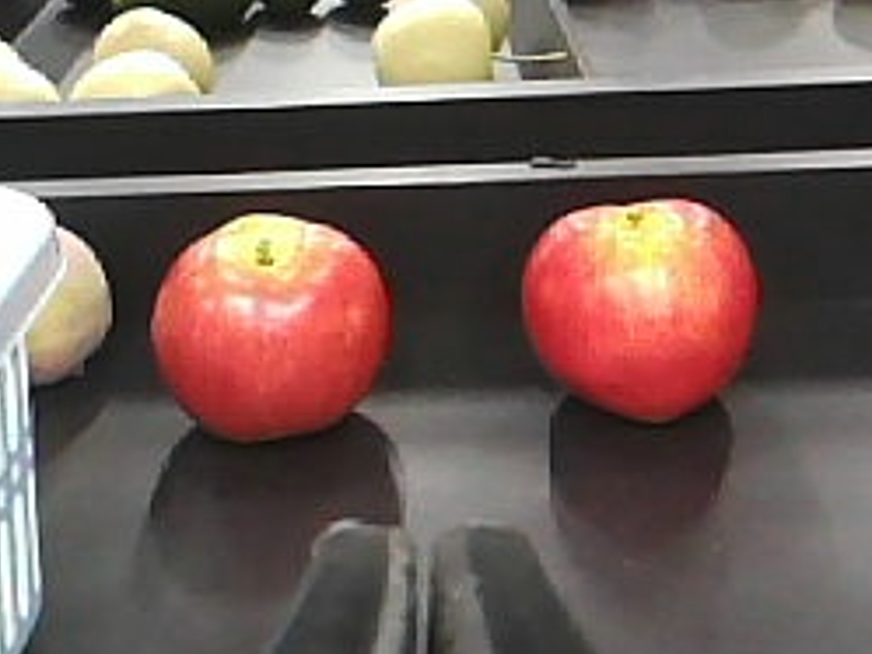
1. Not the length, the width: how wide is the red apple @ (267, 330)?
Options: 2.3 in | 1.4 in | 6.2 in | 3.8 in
3.8 in
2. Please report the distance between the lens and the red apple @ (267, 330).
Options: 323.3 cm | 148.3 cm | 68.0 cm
68.0 cm
